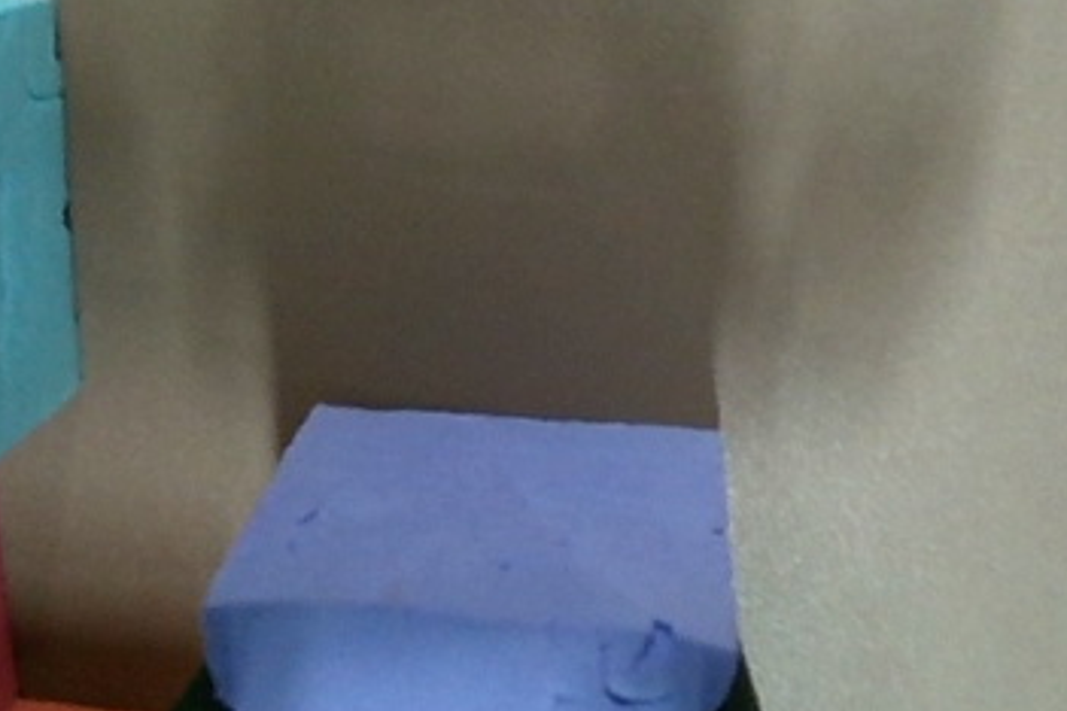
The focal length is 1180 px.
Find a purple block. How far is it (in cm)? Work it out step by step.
Location: (469, 618)
Endpoints: (223, 695), (721, 695)
Apparent size = 721 - 223 = 498 px
Real size ~ 5.6 cm
Distance from the camera = focal length * real size / apparent size = 1180 * 5.6 / 498 = 13.3 cm
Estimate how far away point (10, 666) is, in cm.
20.2
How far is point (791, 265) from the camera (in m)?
0.17
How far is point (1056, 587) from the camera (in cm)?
18.1
